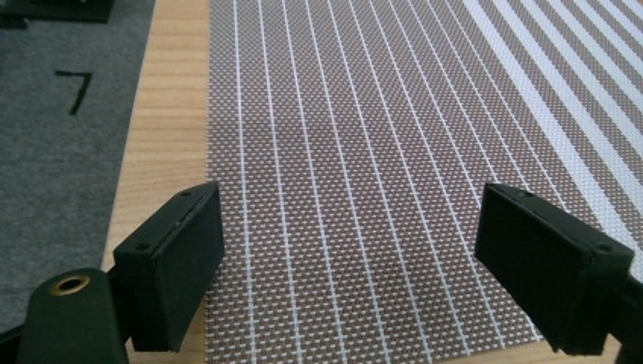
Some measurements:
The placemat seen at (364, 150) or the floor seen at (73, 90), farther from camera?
The floor.
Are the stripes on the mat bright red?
No, the stripes on the mat are white.
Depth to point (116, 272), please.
0.063 m.
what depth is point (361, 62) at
0.161 m.
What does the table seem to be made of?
Light-coloured wood or wood laminate
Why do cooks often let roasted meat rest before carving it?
Resting helps the meat hold on to its juices, so less runs out when it is cut.
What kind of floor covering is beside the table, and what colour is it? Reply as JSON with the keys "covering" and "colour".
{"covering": "carpet", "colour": "grey"}
